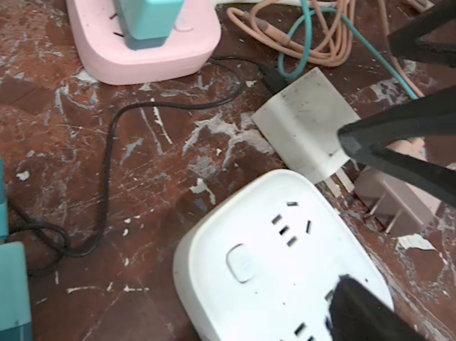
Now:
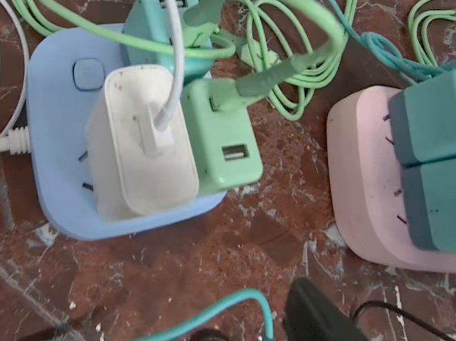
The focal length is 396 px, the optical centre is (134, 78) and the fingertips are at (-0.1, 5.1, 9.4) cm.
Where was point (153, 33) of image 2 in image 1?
out of view
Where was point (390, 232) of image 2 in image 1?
[107, 46]
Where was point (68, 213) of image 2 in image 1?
out of view
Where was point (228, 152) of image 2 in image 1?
out of view
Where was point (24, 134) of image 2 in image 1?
out of view
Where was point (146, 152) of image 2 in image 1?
out of view
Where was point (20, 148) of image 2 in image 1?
out of view
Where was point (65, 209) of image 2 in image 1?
out of view
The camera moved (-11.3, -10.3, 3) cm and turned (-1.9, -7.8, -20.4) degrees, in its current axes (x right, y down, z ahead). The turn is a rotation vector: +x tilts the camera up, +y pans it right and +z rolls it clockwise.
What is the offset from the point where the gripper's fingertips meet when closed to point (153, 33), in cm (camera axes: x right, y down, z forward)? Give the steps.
Match in image 1: out of view, so can't triangulate
Depth by eye ≈ 15.8 cm
Right of the camera = (x - centre x) · depth / focal length = (153 - 134) · 15.8 / 396 = 0.8 cm
Down from the camera = (y - centre y) · depth / focal length = (33 - 78) · 15.8 / 396 = -1.8 cm
Offset = (right, down, depth) - fingertips = (0.8, -1.8, 15.8) - (-0.1, 5.1, 9.4) = (0.9, -6.9, 6.4) cm
Between the fingers? no
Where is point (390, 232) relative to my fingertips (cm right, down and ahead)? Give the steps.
Match in image 1: (107, 46)
Lens distortion: small
Corrected for the turn = (107, 46) rotated by (1.9, 7.8, 20.4) degrees = (175, 35)
Parallax in x = 175 - 390 = -215 px
Pixels from centre = 175 - 134 = 41 px
Depth = (focal length · move right - pixels from centre · move ahead) / parallax = (396 · (-11.3) - 41 · 3) / (-215) = (-4474.8 - 123) / (-215) = -4597.8 / (-215) = 21.4 cm
Right of the camera ≈ 13.9 cm
Down from the camera ≈ 7.8 cm
Offset = (right, down, depth) - fingertips = (13.9, 7.8, 21.4) - (-0.1, 5.1, 9.4) = (14.0, 2.7, 12.0) cm
Between the fingers? no
